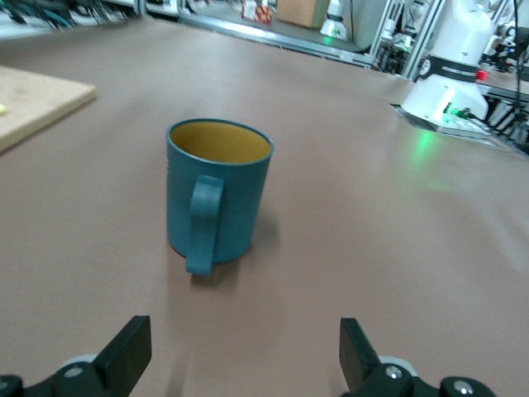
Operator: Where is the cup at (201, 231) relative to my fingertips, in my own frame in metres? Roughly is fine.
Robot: left by 0.03, up by 0.04 and forward by 0.05
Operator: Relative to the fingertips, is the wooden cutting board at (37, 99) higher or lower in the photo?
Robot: higher
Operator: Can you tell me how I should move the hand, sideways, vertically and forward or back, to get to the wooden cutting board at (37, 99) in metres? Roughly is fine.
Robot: left by 0.29, up by 0.17 and forward by 0.27
